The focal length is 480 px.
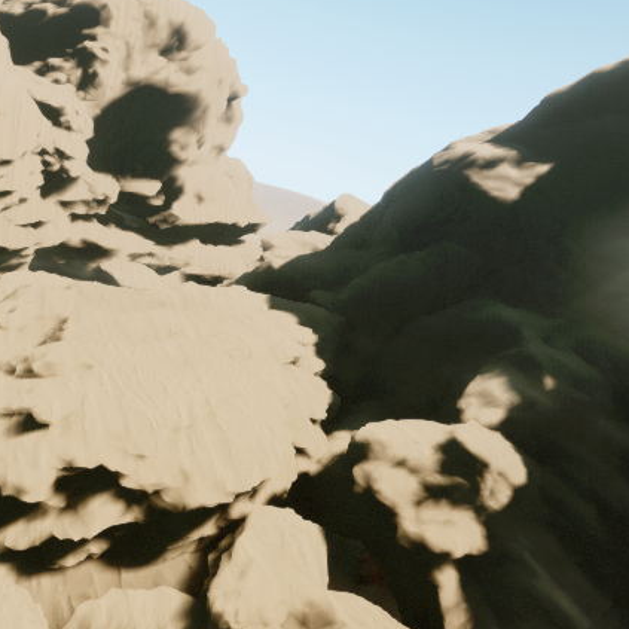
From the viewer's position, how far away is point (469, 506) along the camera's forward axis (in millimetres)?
25275

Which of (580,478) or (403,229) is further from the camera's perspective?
(403,229)

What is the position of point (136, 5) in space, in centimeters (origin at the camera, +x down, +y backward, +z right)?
(-4343, -6458, -2525)

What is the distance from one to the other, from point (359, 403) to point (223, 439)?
14.4 meters

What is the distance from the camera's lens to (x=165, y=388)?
28.1 meters

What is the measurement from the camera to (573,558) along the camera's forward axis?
85.9 ft

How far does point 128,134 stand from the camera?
246 feet

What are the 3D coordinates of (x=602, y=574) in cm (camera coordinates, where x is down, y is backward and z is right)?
(1368, -2649, 1501)

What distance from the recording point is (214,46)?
74.3m

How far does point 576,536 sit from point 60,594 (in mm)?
26641

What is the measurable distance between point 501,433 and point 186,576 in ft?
63.0

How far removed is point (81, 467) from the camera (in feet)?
78.3

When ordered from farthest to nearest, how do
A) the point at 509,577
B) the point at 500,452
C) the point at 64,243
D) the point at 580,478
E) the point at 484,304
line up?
1. the point at 64,243
2. the point at 484,304
3. the point at 580,478
4. the point at 500,452
5. the point at 509,577

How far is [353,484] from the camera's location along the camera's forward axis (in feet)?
86.3

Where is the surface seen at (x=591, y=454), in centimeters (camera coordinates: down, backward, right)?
(843, -3029, 1651)

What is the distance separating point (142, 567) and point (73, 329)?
16809mm

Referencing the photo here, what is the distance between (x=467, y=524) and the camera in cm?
2466

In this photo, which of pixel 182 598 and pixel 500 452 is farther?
pixel 500 452

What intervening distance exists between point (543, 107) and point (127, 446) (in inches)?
1947

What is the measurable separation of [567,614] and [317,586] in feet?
41.4

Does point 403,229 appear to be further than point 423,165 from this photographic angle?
No

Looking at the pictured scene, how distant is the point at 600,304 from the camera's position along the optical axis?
39268 millimetres

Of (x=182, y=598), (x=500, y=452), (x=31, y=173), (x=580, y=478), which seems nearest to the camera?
(x=182, y=598)
